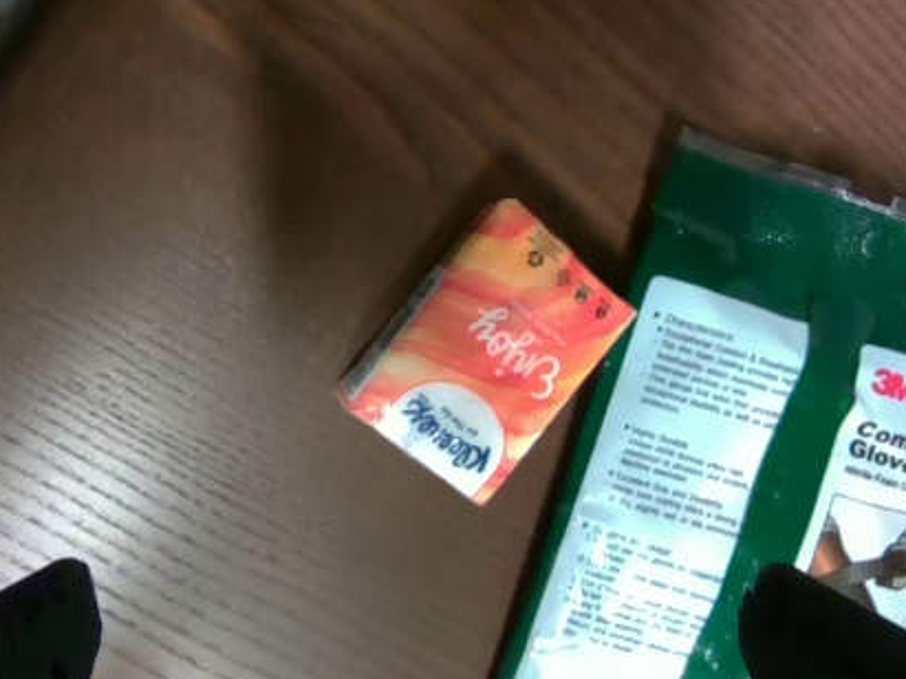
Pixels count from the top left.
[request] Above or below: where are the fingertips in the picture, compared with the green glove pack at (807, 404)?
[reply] below
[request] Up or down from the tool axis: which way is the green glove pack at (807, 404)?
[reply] down
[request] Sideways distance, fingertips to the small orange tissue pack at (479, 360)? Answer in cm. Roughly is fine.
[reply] right 2 cm
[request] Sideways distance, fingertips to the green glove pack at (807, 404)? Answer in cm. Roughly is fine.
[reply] right 12 cm
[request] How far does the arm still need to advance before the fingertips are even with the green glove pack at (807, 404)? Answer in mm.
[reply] 118 mm
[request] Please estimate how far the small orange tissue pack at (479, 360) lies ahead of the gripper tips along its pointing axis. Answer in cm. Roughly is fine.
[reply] 11 cm
